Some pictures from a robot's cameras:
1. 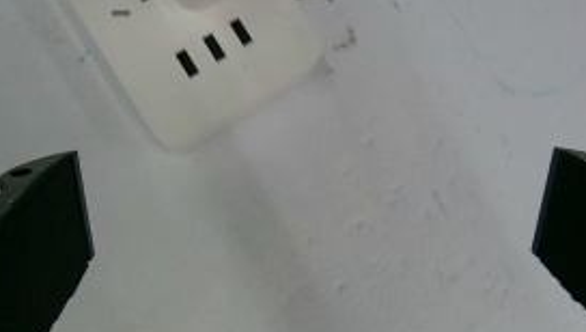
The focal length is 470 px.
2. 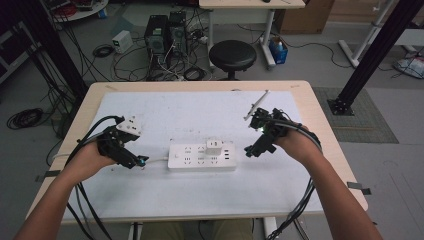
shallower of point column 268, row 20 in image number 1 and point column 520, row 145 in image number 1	point column 268, row 20 in image number 1
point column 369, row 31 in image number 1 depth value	0.248 metres
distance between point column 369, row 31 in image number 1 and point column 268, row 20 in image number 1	0.064 metres
